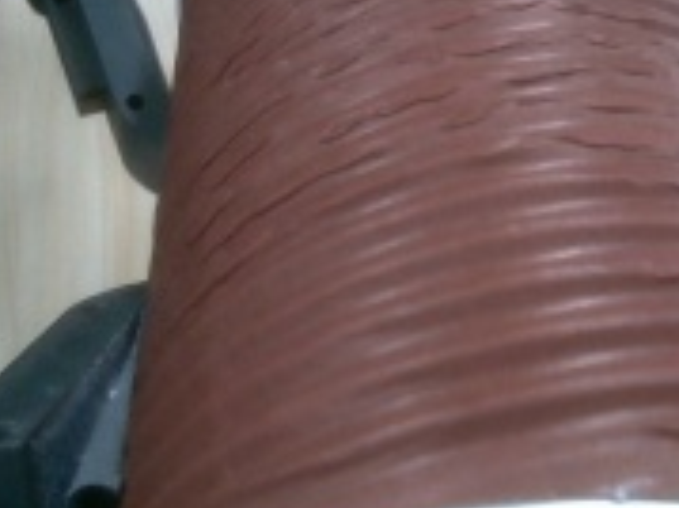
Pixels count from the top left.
Determine whether the surface at (81,130) is located at a distance greater than 0.25 meters from the camera. Yes or no?

yes

Compute the norm of the vector from the cup near (483,199) to the surface at (347,145). Use m. Round it.

around 0.01 meters

Checking: how far is the cup near (483,199) from my camera right now? Use m. Round it.

around 0.05 meters

the surface at (142,434) or the surface at (70,255) nearer to camera

the surface at (142,434)

